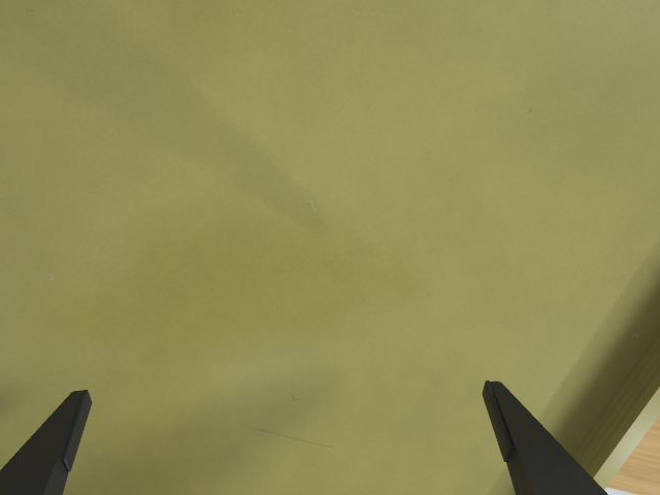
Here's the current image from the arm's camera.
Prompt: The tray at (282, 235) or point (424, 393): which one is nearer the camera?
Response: The tray at (282, 235).

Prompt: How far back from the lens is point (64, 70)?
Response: 0.132 m.

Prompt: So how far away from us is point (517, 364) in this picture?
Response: 0.183 m.

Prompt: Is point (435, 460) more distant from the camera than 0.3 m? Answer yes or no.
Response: No.

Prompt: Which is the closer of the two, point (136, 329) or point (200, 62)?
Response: Point (200, 62).

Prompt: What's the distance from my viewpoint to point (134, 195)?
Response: 0.145 m.

